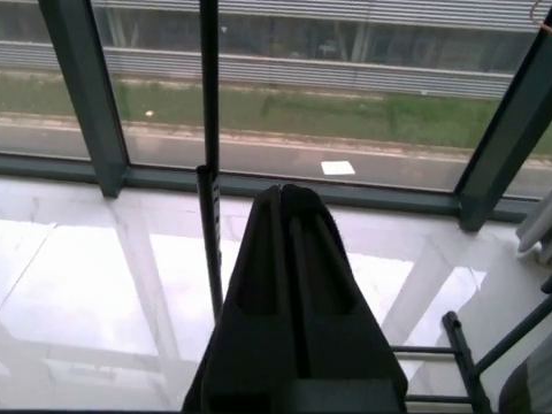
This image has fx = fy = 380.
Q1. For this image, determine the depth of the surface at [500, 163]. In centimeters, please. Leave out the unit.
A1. 138

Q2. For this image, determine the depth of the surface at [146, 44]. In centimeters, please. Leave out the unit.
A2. 126

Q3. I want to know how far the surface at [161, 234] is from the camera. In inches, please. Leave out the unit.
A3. 57

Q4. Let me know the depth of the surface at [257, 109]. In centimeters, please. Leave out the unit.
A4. 144

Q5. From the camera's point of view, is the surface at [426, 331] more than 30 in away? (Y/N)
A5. Y.

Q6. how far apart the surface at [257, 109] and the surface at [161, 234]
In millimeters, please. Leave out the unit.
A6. 604

